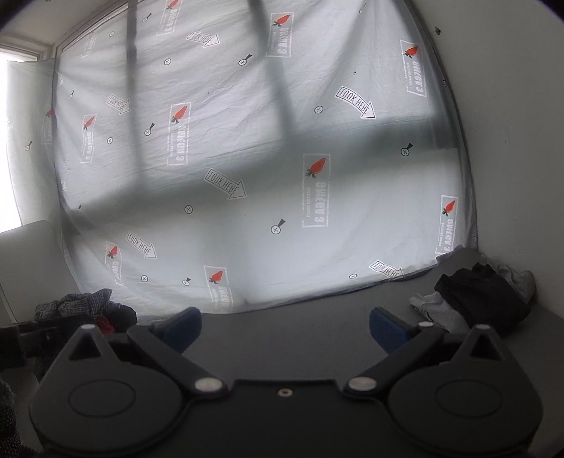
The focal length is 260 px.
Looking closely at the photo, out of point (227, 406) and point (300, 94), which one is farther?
point (300, 94)

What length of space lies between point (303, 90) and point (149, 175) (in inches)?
23.53

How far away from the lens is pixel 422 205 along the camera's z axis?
0.804 m

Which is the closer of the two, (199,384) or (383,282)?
(199,384)

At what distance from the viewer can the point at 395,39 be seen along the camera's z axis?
25.81 inches

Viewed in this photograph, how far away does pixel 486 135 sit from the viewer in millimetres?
585

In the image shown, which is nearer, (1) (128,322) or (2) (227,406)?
(2) (227,406)

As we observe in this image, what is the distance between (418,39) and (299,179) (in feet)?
2.351

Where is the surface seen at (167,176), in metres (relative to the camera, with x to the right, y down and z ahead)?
(-0.410, -0.235, 0.813)

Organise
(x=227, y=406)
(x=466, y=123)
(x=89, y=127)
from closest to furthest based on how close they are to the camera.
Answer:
(x=227, y=406) < (x=466, y=123) < (x=89, y=127)

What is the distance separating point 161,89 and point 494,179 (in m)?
1.156

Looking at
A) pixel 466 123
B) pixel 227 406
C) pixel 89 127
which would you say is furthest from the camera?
pixel 89 127

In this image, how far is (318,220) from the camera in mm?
803

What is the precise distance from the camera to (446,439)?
0.111 ft

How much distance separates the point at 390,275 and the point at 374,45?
819 millimetres

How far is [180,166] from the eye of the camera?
2.636 ft

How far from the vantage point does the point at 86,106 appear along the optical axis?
2.480 ft

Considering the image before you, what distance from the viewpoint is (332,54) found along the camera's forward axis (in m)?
0.694

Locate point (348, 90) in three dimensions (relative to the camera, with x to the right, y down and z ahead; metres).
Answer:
(0.190, -0.483, 0.704)

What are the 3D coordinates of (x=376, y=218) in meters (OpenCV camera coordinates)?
(0.288, -0.085, 0.816)

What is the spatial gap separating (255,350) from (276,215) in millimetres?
400

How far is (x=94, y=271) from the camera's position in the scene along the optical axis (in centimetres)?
92.7

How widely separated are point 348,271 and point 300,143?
17.75 inches
